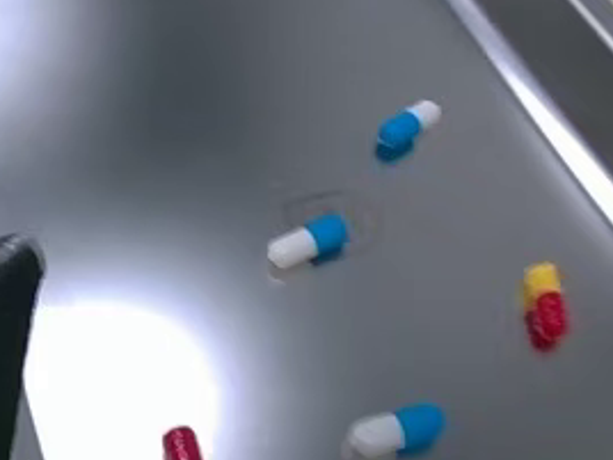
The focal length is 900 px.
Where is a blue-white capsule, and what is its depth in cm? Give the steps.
Location: (401, 433)
Endpoints: (347, 446), (442, 422)
Size in the image = sqrt((442 - 347)^2 + (446 - 422)^2) = 98 px
Physical size ≈ 2.2 cm
Depth = focal length * physical size / size in the image = 900 * 2.2 / 98 = 20.2 cm
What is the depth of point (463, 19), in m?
0.283
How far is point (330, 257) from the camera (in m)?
0.225
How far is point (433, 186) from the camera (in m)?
0.242
